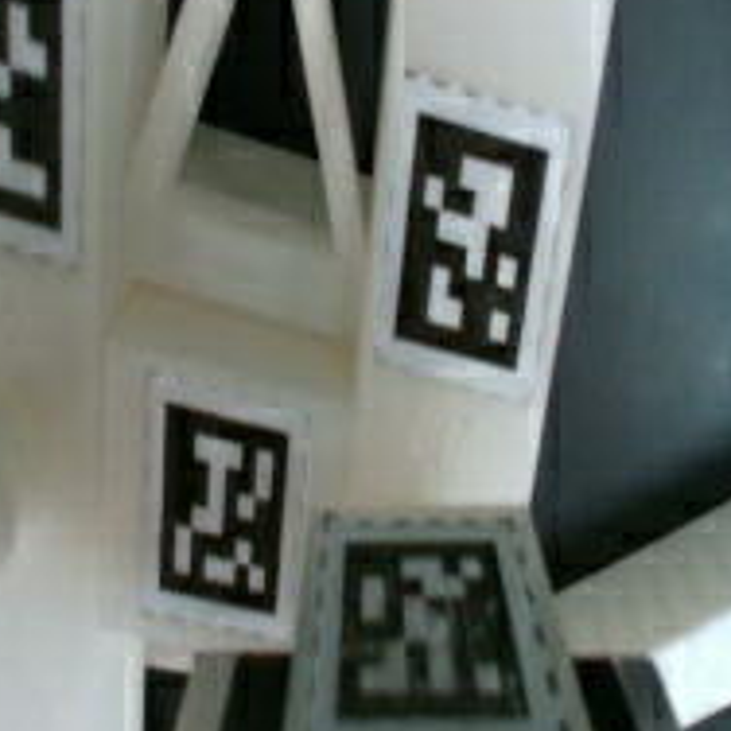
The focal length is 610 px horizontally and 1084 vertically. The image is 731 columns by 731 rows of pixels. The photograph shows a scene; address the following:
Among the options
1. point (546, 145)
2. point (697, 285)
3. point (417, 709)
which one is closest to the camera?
point (417, 709)

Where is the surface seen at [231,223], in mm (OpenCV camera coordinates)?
(-23, -13, 104)

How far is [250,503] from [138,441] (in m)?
0.02

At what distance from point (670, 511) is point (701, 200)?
6.2 cm

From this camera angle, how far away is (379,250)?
0.315 feet

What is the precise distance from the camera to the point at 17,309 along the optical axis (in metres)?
0.10

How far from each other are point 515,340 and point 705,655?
5.22 inches

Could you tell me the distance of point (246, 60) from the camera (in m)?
0.18

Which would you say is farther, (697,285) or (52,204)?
(697,285)

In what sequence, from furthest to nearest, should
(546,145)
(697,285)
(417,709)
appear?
(697,285)
(546,145)
(417,709)

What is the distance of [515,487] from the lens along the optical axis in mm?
103

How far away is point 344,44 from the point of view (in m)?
0.18

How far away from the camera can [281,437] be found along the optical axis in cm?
10.1

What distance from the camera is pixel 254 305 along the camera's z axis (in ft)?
0.35

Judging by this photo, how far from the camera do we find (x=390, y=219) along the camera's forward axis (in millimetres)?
95

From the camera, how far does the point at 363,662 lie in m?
0.07

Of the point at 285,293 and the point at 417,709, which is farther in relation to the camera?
the point at 285,293

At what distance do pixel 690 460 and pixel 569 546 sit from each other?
0.142 ft

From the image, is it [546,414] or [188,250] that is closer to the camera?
[188,250]

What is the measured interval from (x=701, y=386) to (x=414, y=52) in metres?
0.16

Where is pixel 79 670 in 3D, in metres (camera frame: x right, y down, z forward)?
(-0.050, 0.030, 0.110)

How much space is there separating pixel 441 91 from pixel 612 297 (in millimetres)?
128

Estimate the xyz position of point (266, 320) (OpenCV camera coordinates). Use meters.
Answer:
(-0.017, -0.004, 0.106)
